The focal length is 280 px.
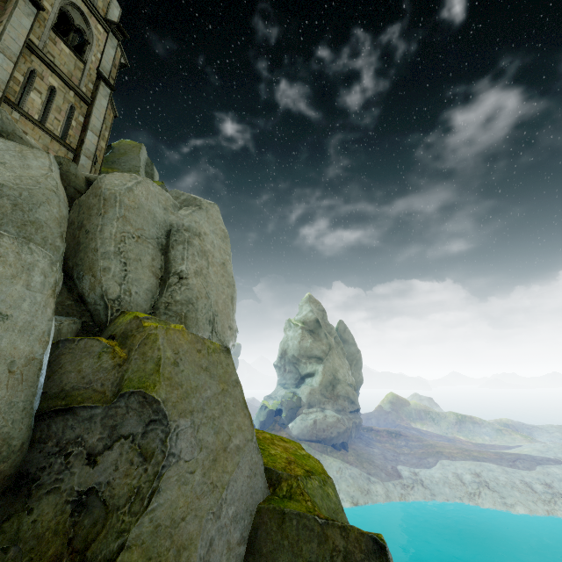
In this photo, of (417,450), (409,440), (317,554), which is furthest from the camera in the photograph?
(409,440)

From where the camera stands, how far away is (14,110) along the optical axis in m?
12.4

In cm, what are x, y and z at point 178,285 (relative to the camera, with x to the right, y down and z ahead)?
(-445, 21, 1223)

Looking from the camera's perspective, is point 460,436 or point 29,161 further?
point 460,436

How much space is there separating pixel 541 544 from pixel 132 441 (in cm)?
4331

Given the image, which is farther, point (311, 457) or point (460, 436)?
point (460, 436)

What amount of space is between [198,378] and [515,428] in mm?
86275

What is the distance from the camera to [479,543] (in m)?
29.3

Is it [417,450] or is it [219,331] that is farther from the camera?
[417,450]

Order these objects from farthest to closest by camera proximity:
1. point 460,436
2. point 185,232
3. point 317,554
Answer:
1. point 460,436
2. point 185,232
3. point 317,554

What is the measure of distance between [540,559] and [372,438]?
25.9m

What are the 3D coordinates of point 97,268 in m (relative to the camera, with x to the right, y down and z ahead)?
(-6.53, -0.45, 10.02)

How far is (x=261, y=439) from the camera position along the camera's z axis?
35.7 feet

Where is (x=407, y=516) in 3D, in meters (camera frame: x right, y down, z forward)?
(14.90, 27.69, 33.00)

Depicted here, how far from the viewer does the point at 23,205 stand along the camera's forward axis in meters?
8.20

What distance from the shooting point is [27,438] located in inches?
229

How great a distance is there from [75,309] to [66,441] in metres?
4.75

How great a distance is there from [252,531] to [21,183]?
11.5 metres

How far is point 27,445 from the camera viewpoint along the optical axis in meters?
5.85

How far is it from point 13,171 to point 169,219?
565cm

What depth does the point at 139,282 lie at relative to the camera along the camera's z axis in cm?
1106

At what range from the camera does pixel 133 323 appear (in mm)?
8594

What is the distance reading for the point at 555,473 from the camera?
37.2 m
